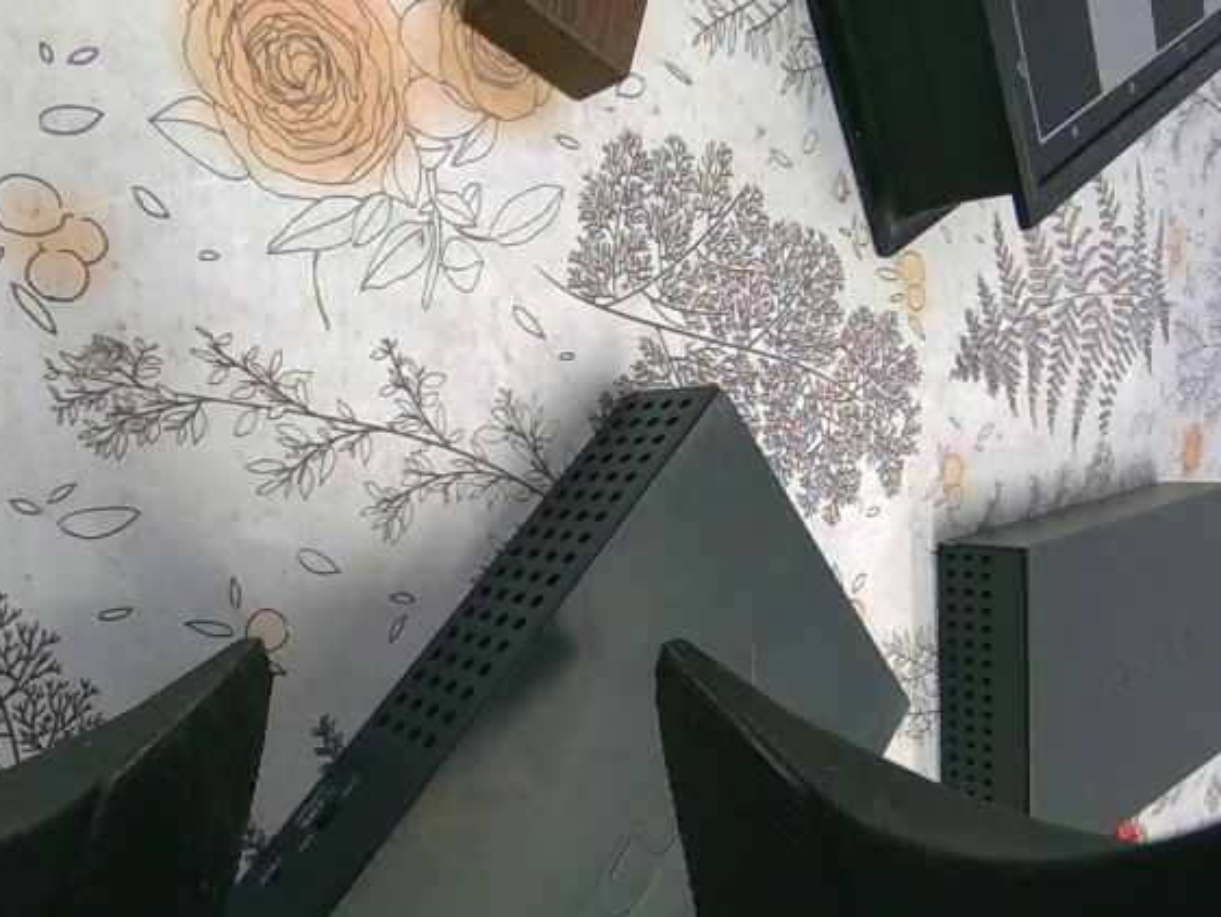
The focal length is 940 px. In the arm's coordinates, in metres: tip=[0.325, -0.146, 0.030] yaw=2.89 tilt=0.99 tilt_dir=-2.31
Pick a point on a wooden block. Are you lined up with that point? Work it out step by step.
Wooden block: at (585, 44)
Where the gripper would land if lowered vertically: (395, 631)
Offset right in the image ≈ 0.030 m
Offset up in the image ≈ 0.105 m
Image right, in the arm's axes = (cos(yaw), sin(yaw)) = (cos(2.89), sin(2.89)) = (-0.969, 0.249)
Image up, in the arm's axes = (-sin(yaw), cos(yaw)) = (-0.249, -0.969)
Move = offset right × image right + offset up × image up = 0.030 × (-0.969, 0.249) + 0.105 × (-0.249, -0.969) = (-0.055, -0.094) m
Target = tip + move = (0.325, -0.146) + (-0.055, -0.094) = (0.270, -0.240) m
Distance to move = √((-0.055)² + (-0.094)²) = 0.109 m
Lined up (within 0.02 m)? 0.109 ≥ 0.02, so no
